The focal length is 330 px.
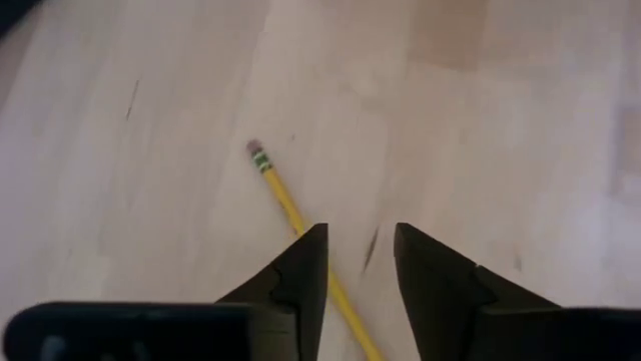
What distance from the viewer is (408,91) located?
0.672 feet

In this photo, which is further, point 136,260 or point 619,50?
point 619,50

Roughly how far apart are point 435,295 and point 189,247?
0.508 feet

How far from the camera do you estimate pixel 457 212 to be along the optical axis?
19.4cm

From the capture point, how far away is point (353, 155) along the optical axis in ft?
0.644

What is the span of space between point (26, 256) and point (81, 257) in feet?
0.097

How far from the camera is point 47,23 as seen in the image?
0.199 metres

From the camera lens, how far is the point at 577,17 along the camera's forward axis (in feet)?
0.720

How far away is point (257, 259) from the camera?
184mm

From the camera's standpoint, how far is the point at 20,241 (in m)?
0.179

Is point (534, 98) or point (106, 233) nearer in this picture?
point (106, 233)

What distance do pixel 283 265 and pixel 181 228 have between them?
13.2cm

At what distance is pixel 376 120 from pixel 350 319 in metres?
0.117

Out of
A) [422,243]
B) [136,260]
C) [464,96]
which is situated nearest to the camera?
[422,243]

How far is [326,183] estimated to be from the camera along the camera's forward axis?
0.633 ft

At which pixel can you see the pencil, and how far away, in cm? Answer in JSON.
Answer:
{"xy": [291, 210], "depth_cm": 18.5}

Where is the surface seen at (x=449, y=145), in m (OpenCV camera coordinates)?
(0.078, -0.024, 0.201)

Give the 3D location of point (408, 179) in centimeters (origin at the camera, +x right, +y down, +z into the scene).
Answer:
(5.1, -0.2, 19.6)
